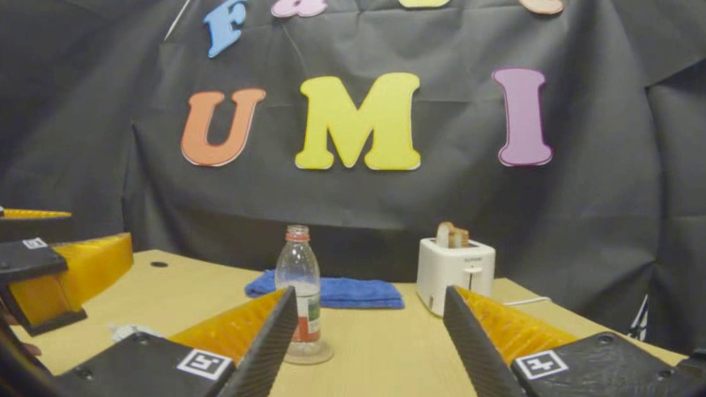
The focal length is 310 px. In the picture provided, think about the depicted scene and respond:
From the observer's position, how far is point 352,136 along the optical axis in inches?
30.71

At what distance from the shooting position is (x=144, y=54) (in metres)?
0.987

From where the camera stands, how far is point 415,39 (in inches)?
30.67

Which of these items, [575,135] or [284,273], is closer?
[284,273]

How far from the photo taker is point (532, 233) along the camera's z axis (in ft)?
2.108

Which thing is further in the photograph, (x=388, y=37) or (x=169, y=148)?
(x=169, y=148)

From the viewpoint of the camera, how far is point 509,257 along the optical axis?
677mm

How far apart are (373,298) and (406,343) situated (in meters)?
0.174

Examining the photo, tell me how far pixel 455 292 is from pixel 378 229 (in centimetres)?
60.3

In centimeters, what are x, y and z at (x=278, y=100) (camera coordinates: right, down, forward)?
(-23.5, -33.3, 86.1)

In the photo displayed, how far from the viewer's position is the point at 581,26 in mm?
607

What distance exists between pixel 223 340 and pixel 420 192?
26.08 inches

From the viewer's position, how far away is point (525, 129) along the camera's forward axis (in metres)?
0.636

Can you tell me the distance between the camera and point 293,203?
802 millimetres

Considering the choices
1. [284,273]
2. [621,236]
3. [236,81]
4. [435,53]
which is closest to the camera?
[284,273]

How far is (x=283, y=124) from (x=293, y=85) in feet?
0.485

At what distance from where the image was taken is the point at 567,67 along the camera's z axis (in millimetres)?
616

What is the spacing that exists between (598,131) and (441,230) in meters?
0.521

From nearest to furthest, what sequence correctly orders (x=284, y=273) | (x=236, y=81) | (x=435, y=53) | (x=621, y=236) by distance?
(x=284, y=273)
(x=621, y=236)
(x=435, y=53)
(x=236, y=81)

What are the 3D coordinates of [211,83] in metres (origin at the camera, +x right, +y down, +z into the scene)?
(-0.536, -0.463, 0.953)

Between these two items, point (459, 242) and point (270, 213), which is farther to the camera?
point (270, 213)

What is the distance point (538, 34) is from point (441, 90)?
0.409m

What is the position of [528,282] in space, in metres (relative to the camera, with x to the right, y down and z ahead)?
(0.433, 0.260, 0.646)
